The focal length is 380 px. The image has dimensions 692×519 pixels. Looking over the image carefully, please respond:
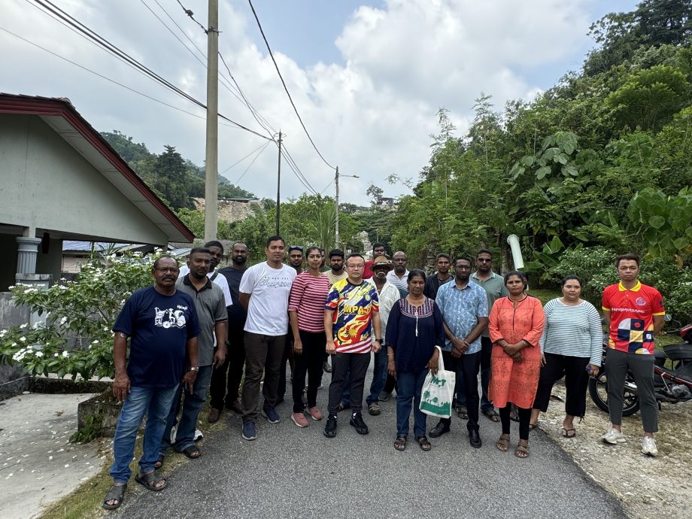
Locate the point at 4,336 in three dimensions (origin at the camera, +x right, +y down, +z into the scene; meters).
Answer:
(-3.12, 0.70, 3.46)

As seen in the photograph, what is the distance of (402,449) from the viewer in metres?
3.52

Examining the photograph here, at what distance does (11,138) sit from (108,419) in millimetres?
4122

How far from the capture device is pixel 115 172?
22.0 ft

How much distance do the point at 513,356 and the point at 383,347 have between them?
61.2 inches

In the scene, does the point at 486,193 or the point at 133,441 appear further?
the point at 486,193

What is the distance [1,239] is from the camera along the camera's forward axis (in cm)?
911

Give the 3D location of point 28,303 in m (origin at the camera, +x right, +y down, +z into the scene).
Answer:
(-3.05, 0.42, 3.64)

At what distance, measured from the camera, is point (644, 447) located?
140 inches

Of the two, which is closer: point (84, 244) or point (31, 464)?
point (31, 464)

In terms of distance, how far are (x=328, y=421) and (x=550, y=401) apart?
3.09 m

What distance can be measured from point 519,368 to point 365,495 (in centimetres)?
180

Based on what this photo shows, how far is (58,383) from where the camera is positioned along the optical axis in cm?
537

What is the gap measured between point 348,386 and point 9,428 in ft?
12.5

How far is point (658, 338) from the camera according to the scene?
7.50m

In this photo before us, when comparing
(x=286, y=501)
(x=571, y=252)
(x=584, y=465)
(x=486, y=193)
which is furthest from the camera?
(x=486, y=193)

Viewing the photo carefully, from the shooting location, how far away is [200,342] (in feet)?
10.9

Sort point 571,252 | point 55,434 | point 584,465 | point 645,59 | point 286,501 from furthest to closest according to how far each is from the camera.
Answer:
1. point 645,59
2. point 571,252
3. point 55,434
4. point 584,465
5. point 286,501

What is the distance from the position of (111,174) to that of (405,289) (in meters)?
5.61

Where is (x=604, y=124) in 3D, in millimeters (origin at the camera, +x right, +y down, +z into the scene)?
(9551, -4991, 14023)

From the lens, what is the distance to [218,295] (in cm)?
347

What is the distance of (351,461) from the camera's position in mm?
3309

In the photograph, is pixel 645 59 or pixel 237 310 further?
pixel 645 59
